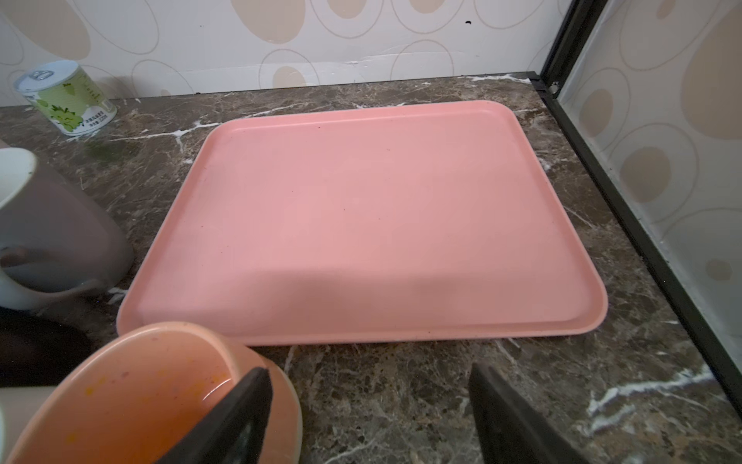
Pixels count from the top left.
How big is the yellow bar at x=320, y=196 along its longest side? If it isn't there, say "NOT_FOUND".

NOT_FOUND

How long is the pink tray at x=361, y=208 at its longest point? If it isn't there, say "NOT_FOUND".

approximately 38.0 centimeters

